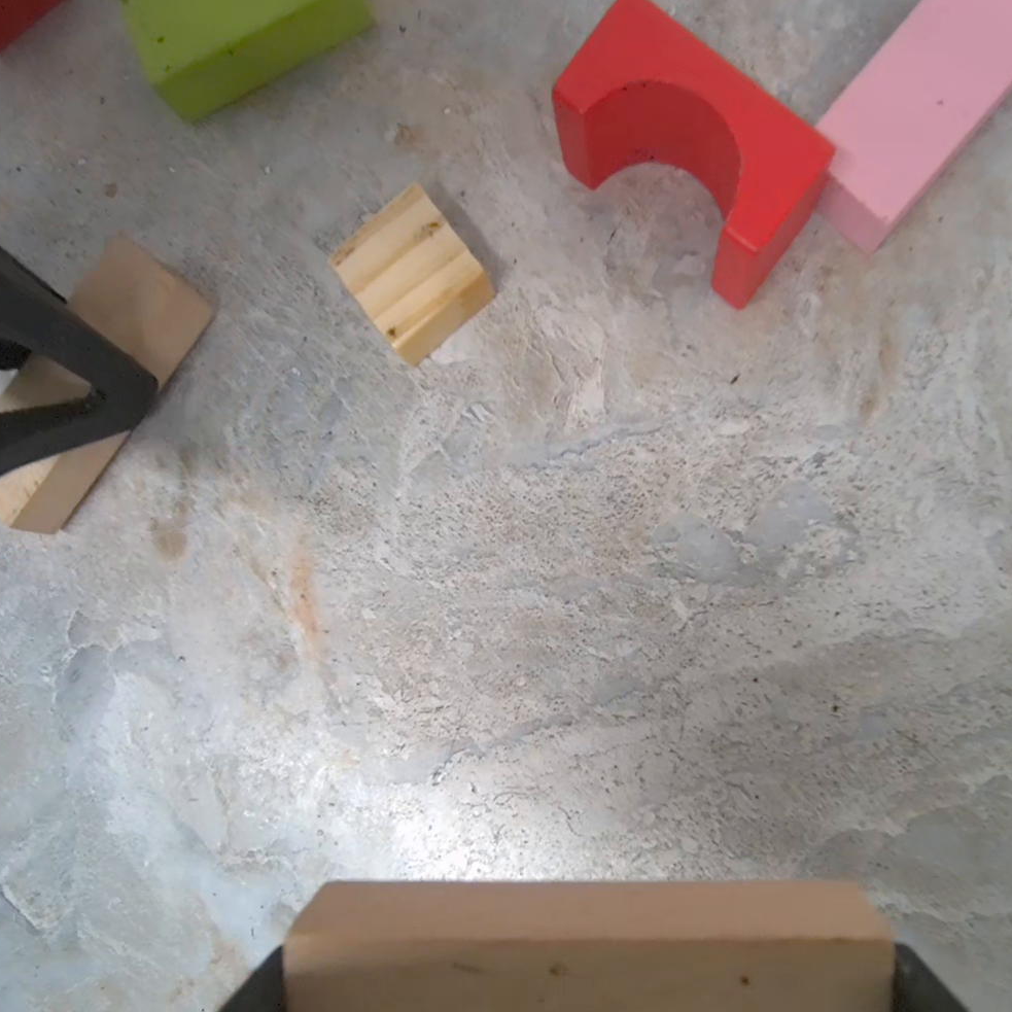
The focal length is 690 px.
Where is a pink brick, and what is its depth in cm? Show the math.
Position in the image: (934, 96)
Edge pixels: (871, 59), (968, 142)
Size in pixels = √((968 − 871)² + (142 − 59)²) = 128 px
Real size ≈ 3.0 cm
Depth = focal length × real size / size in pixels = 690 × 3.0 / 128 = 16.2 cm
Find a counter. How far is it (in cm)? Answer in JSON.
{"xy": [707, 621], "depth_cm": 18.4}
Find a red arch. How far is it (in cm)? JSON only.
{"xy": [692, 139], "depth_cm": 17.1}
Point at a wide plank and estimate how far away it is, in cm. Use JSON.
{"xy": [592, 1004], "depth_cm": 8.5}
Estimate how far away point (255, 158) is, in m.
0.196
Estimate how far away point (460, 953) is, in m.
0.085
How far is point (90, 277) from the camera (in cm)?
18.2
